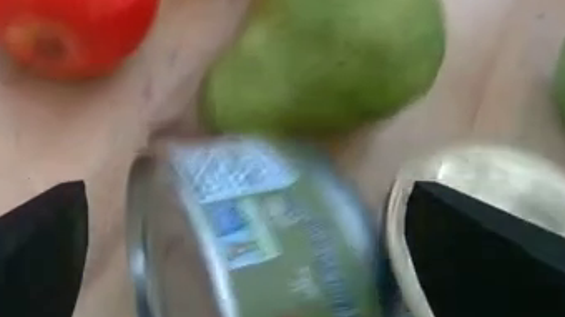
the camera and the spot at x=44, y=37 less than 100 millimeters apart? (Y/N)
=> N
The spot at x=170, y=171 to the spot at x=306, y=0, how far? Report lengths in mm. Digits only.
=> 79
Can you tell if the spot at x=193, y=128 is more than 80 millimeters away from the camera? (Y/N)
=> Y
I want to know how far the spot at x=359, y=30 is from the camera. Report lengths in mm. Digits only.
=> 175
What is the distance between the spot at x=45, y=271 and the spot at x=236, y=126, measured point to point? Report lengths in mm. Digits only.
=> 113
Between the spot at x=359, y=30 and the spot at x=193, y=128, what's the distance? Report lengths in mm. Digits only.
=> 75
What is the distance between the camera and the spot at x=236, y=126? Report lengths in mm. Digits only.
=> 187
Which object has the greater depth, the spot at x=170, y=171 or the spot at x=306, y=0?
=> spot at x=306, y=0
